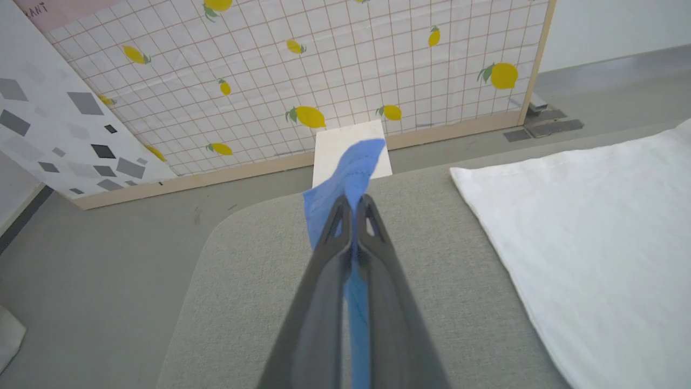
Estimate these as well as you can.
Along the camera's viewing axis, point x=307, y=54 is 0.72 m out.
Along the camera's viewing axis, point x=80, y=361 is 0.73 m out.
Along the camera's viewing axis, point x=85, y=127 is 0.84 m out.
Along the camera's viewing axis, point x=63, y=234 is 1.14 m out.
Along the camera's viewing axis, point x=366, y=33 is 0.68 m out.
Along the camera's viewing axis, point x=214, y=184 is 1.10 m out.
